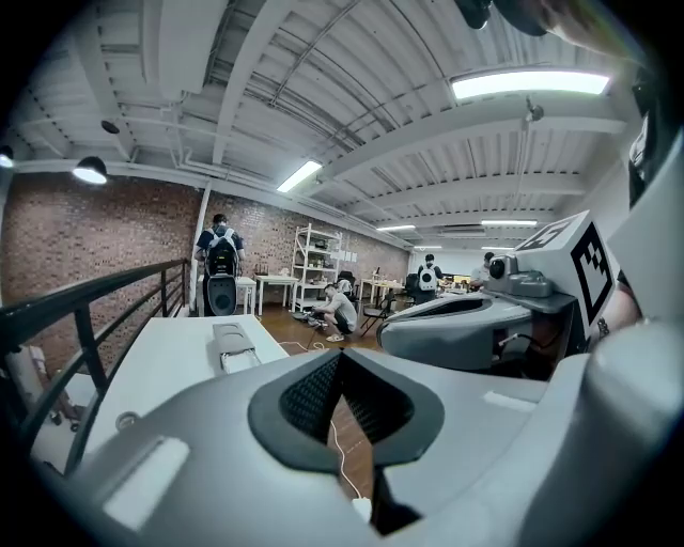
Operator: In this image, which is closer: point (273,303) or point (200,243)? Reply in plain English.
Robot: In the depth comparison of point (273,303) and point (200,243), the closer one is point (200,243).
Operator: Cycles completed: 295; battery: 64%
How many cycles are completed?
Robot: 295 cycles
Operator: Compare the depth of the box at (236,347) and point (213,167); which is closer to the camera? Reply in plain English.
Robot: Weighing the box at (236,347) against point (213,167) for camera distance, the nearer is the box at (236,347).
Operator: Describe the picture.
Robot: A wide fisheye view past a grey gripper with dark jaws shows a workshop with a brick wall, white tables, shelves and several people, some of them wearing backpack-like gear.
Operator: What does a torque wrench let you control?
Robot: How tightly a fastener is turned.
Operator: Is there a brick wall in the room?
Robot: Yes, there is.
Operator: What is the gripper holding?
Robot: Nothing; it looks empty.
